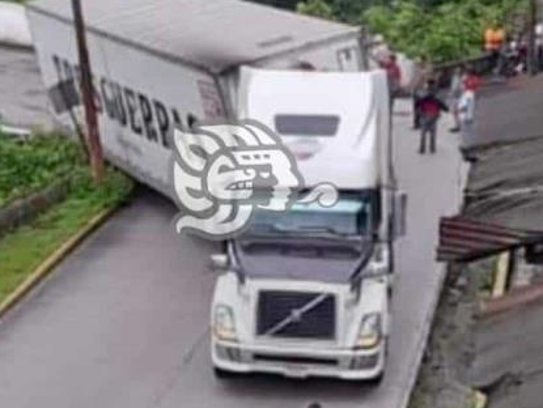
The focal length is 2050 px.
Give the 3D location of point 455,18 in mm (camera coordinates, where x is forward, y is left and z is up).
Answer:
(43370, -3902, 3916)

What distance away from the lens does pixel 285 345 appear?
69.6ft

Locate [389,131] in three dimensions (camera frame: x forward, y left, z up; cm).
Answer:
(2319, -133, 82)

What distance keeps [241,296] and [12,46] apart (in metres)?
24.7

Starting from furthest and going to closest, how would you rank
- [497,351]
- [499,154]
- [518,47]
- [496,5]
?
[496,5]
[518,47]
[499,154]
[497,351]

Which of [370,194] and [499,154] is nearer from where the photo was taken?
[499,154]

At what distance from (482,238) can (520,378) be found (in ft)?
7.85

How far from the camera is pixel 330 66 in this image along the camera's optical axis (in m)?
25.8

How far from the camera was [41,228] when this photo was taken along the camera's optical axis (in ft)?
96.4

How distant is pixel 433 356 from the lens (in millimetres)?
23165

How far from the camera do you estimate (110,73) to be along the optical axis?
95.9 ft

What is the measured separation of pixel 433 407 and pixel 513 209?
8385 millimetres

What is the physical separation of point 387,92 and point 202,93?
303 centimetres

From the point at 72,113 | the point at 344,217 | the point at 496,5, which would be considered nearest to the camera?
the point at 344,217

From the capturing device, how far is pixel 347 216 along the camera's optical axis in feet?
70.4

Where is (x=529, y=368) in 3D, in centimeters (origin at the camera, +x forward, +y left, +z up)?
(1093, -137, -87)

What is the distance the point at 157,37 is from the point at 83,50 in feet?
8.62

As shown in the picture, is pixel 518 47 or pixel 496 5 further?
pixel 496 5

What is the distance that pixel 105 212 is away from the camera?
2973cm

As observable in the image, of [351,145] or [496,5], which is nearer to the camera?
[351,145]

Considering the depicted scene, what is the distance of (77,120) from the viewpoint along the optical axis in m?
31.8

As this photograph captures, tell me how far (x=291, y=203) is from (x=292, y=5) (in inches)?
1185

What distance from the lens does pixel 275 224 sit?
21.3 m
